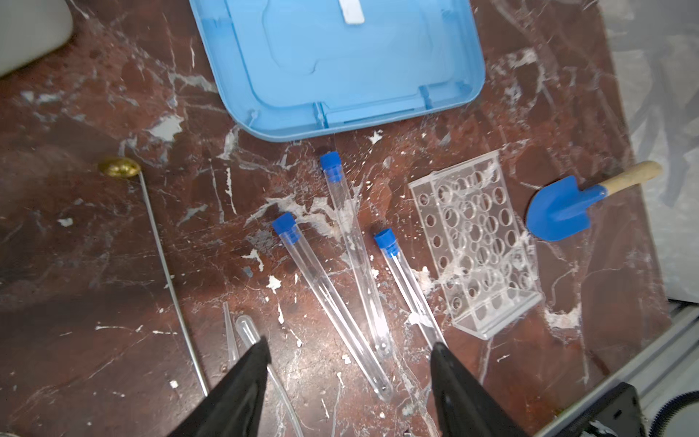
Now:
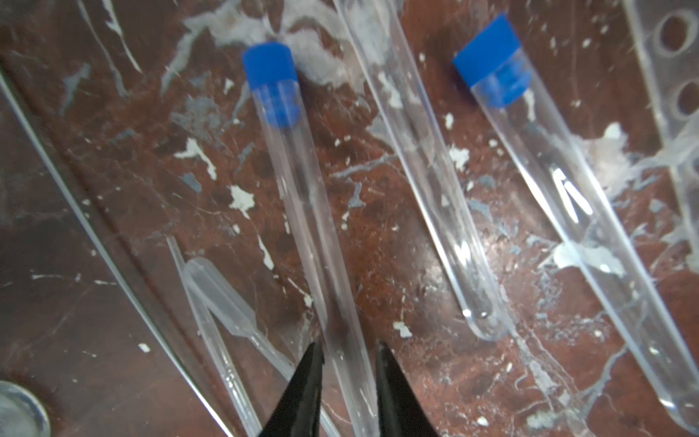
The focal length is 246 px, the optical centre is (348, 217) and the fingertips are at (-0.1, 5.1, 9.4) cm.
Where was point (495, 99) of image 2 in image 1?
[387, 254]
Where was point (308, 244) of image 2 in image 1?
[305, 309]
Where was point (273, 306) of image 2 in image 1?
[278, 347]
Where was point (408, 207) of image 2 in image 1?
[354, 293]
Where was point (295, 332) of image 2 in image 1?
[288, 364]
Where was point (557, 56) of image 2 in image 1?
[407, 240]
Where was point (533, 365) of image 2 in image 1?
[403, 376]
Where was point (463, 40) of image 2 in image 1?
[378, 230]
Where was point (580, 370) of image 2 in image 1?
[422, 377]
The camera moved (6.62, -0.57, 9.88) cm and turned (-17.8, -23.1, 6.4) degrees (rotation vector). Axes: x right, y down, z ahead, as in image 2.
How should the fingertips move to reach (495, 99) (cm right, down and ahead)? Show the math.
Match in image 1: (387, 254)
Lens distortion: small, but non-square pixels can throw off triangulation
Estimated depth ≈ 7.5 cm
Right of the camera ≈ 4.5 cm
Down from the camera ≈ -3.3 cm
From the fingertips = (right, down, depth) - fingertips = (4.5, -3.3, 7.5) - (-0.1, 5.1, 9.4) = (4.6, -8.4, -1.9) cm
Between the fingers? no
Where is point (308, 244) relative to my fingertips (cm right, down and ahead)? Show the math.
Match in image 1: (305, 309)
Lens distortion: small
Without the rotation = (305, 309) rotated by (17.8, 23.1, -6.4) degrees = (412, 227)
Parallax in x = 412 - 308 = 104 px
Pixels from centre = 412 - 348 = 64 px
Depth = (focal length × move right - pixels from centre × move ahead) / parallax = (246 × 6.62 - 64 × 9.88) / 104 = (1628.52 - 632.32) / 104 = 996.2 / 104 = 9.6 cm
Right of the camera = (x - centre x) × depth / focal length = (308 - 348) × 9.6 / 246 = -1.6 cm
Down from the camera = (y - centre y) × depth / focal length = (244 - 217) × 9.6 / 246 = 1.1 cm
From the fingertips = (right, down, depth) - fingertips = (-1.6, 1.1, 9.6) - (-0.1, 5.1, 9.4) = (-1.5, -4.0, 0.2) cm
Between the fingers? no
